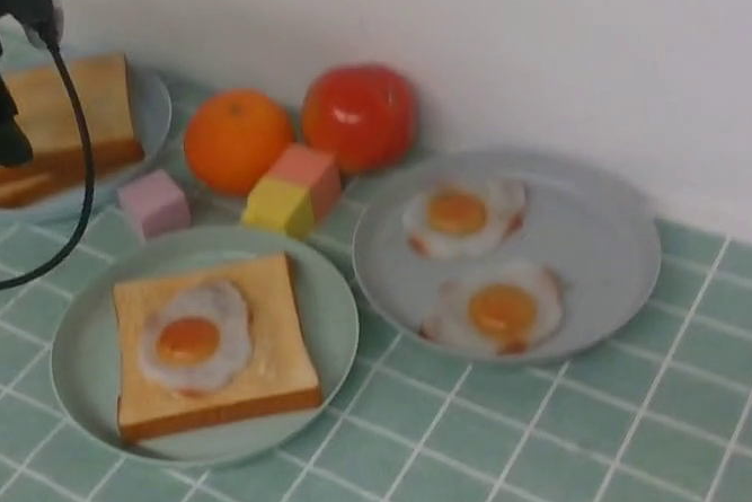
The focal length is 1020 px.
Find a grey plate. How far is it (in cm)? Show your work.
Position in the image: (591, 234)
Endpoints: (353, 257), (660, 257)
Apparent size = 660 − 353 = 307 px
Real size ≈ 18.6 cm
Distance = focal length × real size ÷ apparent size = 1020 × 18.6 ÷ 307 = 61.8 cm
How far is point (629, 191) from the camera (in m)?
0.656
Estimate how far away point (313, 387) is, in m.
0.574
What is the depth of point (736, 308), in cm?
60.5
